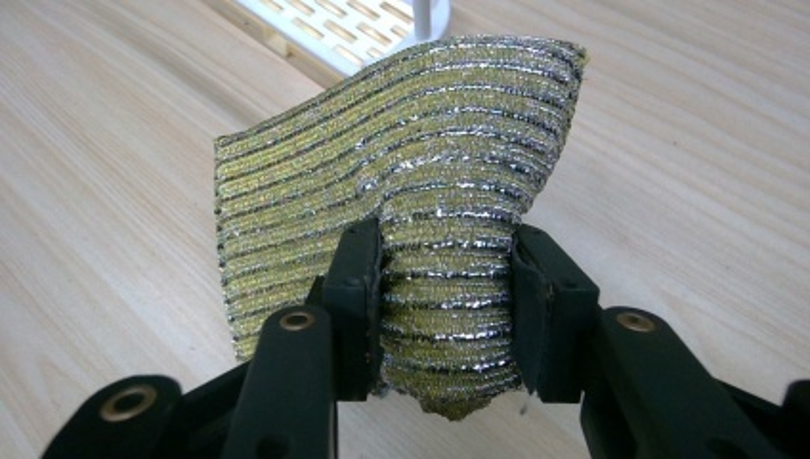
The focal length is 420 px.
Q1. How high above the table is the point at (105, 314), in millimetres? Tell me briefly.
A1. The point at (105, 314) is 0 millimetres above the table.

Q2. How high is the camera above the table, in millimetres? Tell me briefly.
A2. The camera is 180 millimetres above the table.

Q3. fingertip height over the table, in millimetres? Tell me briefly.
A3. The tool tip's height over the table is 71 millimetres.

